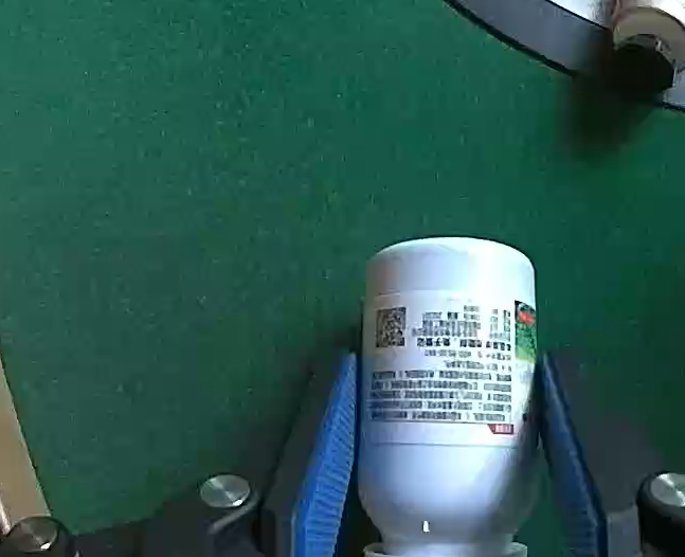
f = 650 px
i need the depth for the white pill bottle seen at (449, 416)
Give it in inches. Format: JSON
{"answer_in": 4.2}
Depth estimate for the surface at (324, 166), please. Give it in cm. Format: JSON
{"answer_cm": 16.1}
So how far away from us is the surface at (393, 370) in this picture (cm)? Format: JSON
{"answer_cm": 11.2}
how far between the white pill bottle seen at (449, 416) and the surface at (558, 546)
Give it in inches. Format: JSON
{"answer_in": 2.0}
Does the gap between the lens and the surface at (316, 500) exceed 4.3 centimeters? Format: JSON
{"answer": true}
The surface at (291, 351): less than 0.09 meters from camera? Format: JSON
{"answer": false}
